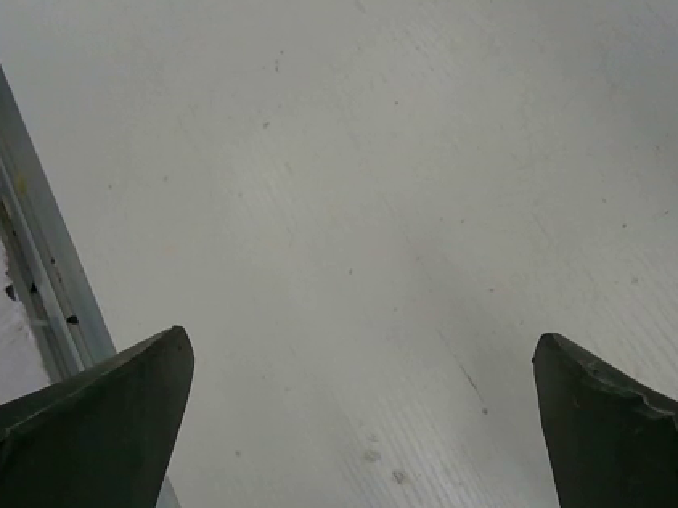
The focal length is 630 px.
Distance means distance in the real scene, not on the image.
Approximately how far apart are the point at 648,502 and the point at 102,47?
0.40 metres

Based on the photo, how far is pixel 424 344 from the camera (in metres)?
0.28

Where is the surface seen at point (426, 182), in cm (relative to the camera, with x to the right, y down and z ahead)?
(4.2, -3.4, 29.9)

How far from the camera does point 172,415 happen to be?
140mm

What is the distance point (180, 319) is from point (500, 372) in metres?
0.17

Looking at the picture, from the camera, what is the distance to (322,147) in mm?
325

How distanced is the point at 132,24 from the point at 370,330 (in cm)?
24.6

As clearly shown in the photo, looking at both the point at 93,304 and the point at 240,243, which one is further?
the point at 93,304

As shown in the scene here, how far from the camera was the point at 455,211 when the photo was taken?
0.950 feet

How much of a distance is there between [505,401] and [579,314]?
48 millimetres

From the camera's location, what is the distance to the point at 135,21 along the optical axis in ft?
1.30

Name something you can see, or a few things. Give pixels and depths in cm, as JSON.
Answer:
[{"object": "metal rail", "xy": [26, 243], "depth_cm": 39.4}]

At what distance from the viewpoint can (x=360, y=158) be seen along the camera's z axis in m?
0.32

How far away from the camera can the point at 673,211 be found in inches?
9.94

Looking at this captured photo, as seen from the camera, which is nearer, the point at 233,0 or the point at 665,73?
the point at 665,73

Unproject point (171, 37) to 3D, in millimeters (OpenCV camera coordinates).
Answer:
(-98, -127, 381)

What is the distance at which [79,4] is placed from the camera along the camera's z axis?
418 millimetres

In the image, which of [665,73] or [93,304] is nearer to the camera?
[665,73]
